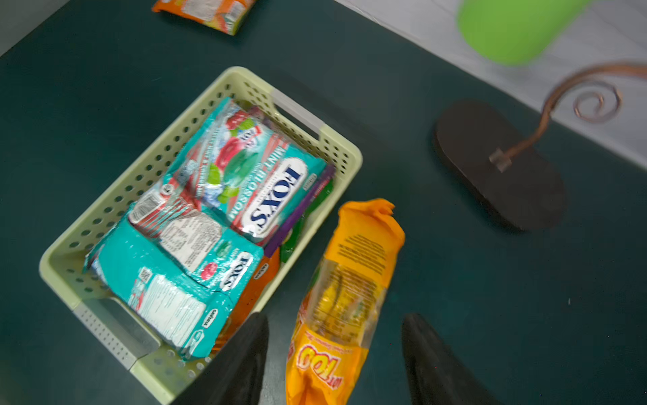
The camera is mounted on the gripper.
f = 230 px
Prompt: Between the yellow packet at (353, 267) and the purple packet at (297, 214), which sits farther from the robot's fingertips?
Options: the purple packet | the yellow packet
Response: the purple packet

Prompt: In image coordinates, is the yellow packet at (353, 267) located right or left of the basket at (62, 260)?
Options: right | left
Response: right

